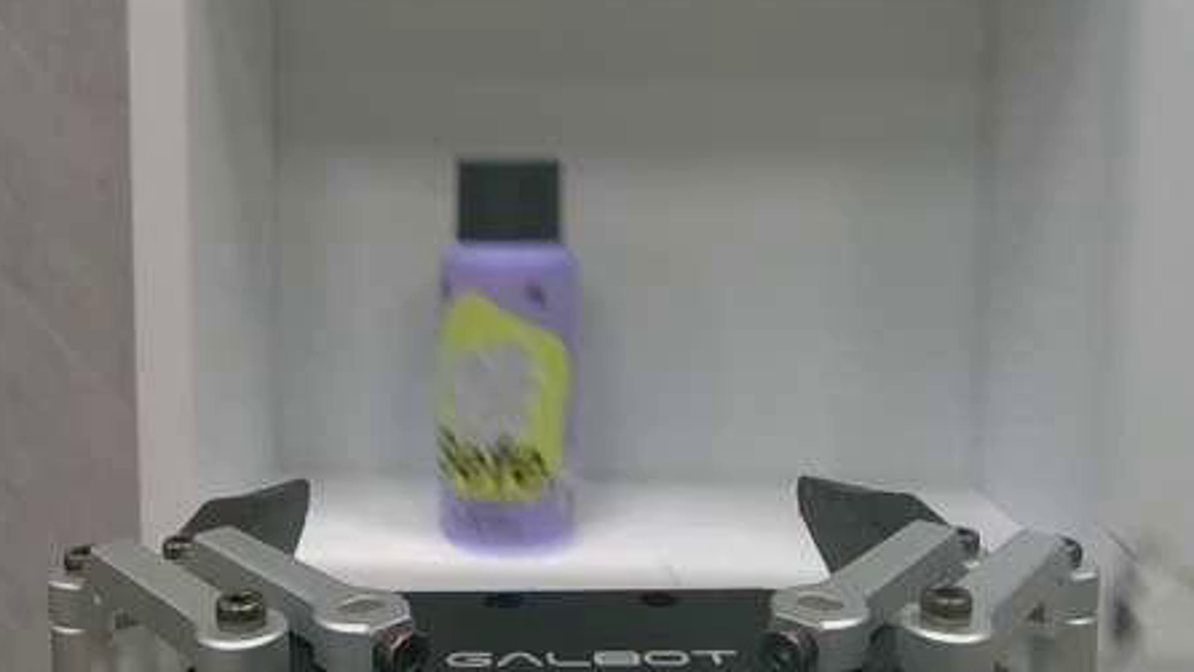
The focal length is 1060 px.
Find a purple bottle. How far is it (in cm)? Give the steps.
Location: (512, 290)
Opposite edges: (507, 161), (507, 547)
Span in the image = 547 − 161 = 386 px
Physical span ≈ 11.9 cm
Depth = focal length × physical span ÷ span in the image = 1060 × 11.9 ÷ 386 = 32.7 cm
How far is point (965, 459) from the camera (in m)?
0.393
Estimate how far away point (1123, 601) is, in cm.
28.3
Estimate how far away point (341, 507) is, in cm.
36.9
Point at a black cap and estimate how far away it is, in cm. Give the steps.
Location: (507, 196)
Opposite edges: (459, 200), (558, 200)
Span in the image = 558 − 459 = 99 px
Physical span ≈ 3.1 cm
Depth = focal length × physical span ÷ span in the image = 1060 × 3.1 ÷ 99 = 33.2 cm
